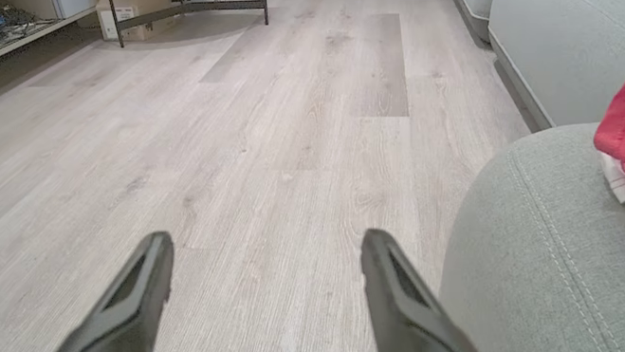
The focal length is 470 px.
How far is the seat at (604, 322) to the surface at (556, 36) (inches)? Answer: I'd say 35.5 inches.
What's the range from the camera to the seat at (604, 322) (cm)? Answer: Its depth is about 30.4 centimeters.
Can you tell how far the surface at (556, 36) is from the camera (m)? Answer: Roughly 1.051 meters.
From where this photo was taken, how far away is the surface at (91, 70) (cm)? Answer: I'd say 198.3 centimeters.
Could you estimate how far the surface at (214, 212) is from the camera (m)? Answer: Looks like 1.024 meters.
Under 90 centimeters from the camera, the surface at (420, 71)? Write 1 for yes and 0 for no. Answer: 0
